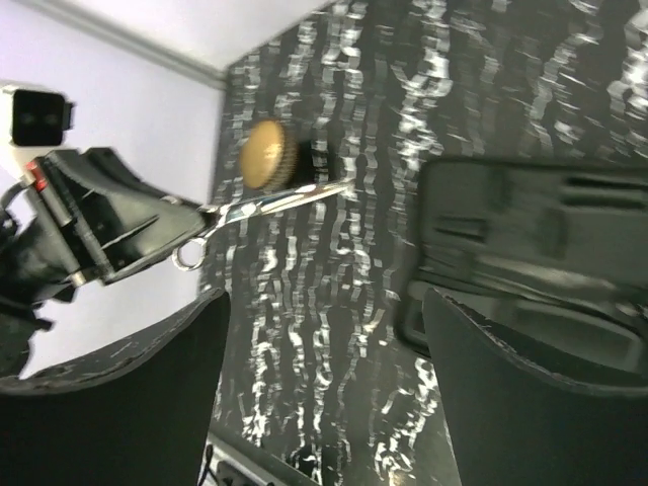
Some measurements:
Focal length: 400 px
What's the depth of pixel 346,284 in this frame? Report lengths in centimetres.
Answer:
52.1 cm
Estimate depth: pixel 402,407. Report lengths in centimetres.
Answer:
43.7 cm
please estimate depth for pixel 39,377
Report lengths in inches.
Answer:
2.9 in
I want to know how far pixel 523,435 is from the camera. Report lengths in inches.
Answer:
2.9 in
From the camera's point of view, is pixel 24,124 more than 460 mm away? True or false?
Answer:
False
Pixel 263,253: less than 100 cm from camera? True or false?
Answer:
True
